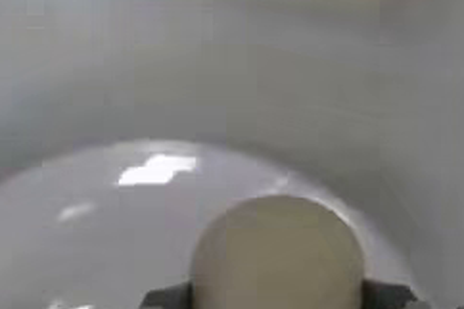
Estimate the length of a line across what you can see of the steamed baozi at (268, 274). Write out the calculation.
Actual size ≈ 6.4 cm
Edge pixels: (190, 274), (365, 274)
Apparent size = 365 − 190 = 175 px
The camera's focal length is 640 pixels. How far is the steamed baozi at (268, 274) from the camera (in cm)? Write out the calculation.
Depth = focal length × actual size / apparent size = 640 × 6.4 / 175 = 23.4 cm
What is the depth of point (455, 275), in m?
0.374
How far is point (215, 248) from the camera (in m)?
0.234
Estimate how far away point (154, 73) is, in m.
0.371
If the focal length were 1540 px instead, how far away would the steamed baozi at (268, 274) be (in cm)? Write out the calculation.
Depth = focal length × actual size / apparent size = 1540 × 6.4 / 175 = 56.3 cm
